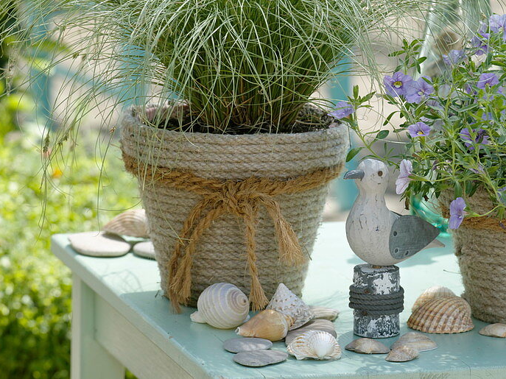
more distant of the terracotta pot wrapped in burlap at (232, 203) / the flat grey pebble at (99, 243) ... The flat grey pebble.
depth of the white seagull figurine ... 118.6cm.
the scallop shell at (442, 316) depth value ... 120.0cm.
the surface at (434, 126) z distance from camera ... 120.5cm.
